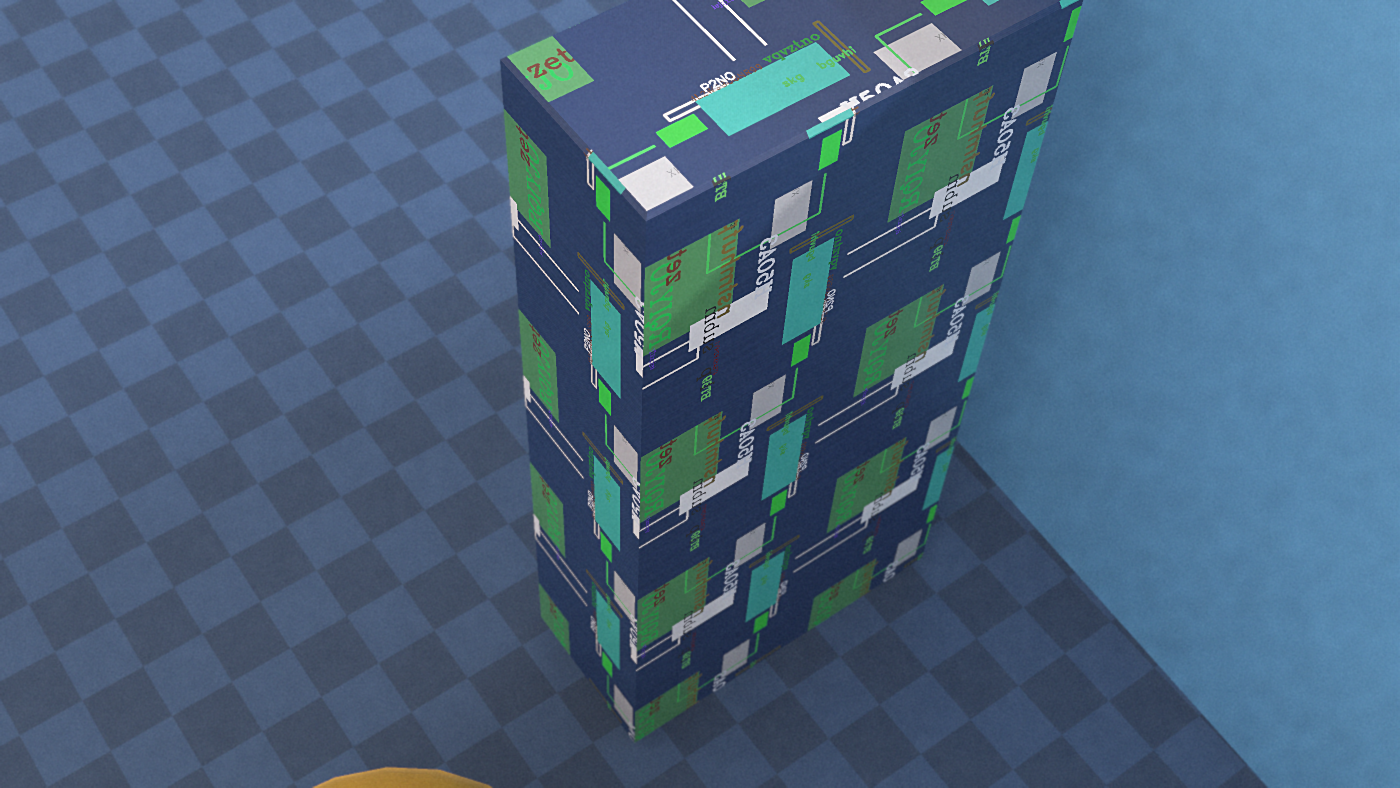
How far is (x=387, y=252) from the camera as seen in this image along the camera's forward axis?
0.471m

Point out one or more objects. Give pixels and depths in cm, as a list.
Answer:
- box [755,307]: 28.2 cm

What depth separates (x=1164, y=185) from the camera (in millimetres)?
327

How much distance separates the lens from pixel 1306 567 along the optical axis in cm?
34.3

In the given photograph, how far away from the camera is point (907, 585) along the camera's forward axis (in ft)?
1.371

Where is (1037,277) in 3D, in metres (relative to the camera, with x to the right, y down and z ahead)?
(0.074, -0.025, 0.378)

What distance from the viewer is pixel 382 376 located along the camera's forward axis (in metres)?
0.447

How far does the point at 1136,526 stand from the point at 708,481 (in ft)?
0.397

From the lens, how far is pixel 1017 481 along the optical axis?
1.397 feet

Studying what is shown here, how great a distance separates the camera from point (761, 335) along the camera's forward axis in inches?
11.41

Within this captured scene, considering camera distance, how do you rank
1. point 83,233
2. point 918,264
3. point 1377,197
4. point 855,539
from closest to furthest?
point 1377,197 → point 918,264 → point 855,539 → point 83,233

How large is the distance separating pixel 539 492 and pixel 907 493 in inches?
3.29

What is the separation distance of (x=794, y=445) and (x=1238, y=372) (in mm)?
87

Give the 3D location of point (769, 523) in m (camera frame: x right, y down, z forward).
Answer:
(0.014, 0.026, 0.349)

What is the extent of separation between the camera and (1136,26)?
31.3 centimetres

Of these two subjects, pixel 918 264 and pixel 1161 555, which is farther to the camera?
pixel 1161 555

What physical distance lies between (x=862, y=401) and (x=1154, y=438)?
74 millimetres

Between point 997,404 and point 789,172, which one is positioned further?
point 997,404
